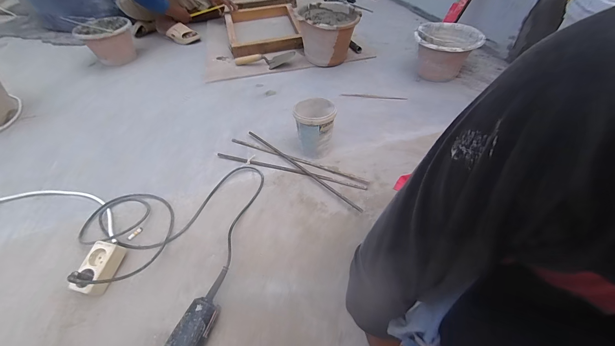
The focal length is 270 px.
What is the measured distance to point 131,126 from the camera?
38.77 inches

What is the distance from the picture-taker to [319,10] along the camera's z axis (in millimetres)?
1204

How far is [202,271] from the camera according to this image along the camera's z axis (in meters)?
0.620

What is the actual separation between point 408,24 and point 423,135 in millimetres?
945

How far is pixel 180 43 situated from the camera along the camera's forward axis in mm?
1418

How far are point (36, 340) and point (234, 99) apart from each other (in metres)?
0.862

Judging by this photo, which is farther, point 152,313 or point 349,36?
point 349,36

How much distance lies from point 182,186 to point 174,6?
1178 millimetres

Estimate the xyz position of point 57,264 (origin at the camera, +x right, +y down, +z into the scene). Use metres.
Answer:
(-0.579, 0.210, 0.625)

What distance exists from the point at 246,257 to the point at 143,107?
0.821 meters

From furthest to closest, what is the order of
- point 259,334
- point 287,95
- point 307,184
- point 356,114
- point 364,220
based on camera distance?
point 287,95 > point 356,114 > point 307,184 > point 364,220 > point 259,334

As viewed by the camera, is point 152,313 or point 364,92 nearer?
point 152,313

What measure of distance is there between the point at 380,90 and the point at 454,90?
0.283 meters

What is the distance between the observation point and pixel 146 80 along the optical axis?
1207mm

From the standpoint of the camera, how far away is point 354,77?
3.711ft

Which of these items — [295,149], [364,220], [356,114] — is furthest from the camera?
[356,114]

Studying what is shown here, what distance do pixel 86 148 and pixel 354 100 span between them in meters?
0.958

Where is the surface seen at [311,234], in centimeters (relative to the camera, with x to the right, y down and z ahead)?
(0.9, 15.1, 66.4)

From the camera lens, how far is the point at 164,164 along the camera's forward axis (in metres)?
0.826

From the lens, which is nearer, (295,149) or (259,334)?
(259,334)

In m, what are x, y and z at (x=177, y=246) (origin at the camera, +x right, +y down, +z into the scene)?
(-0.314, 0.176, 0.652)

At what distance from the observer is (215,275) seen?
61.1cm

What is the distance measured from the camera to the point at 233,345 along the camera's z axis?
520 millimetres
